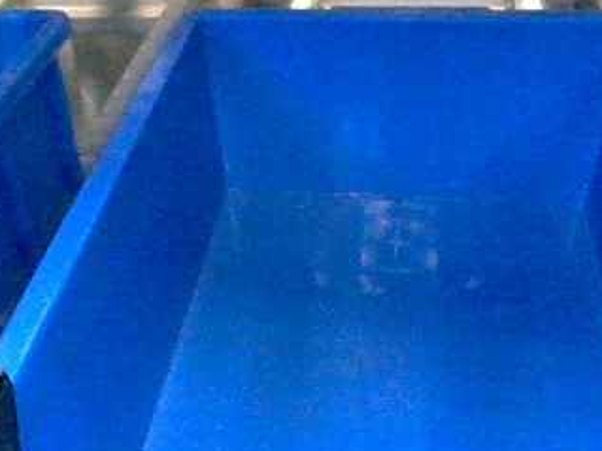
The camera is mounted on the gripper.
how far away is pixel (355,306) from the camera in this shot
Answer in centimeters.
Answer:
58.5
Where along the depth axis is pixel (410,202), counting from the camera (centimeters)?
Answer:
69.0
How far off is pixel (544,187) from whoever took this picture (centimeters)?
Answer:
67.3
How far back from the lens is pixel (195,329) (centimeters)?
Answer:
56.7
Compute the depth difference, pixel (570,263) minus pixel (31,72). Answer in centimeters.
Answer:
8.2
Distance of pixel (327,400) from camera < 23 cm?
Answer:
no
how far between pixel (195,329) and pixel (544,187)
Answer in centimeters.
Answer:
33.2
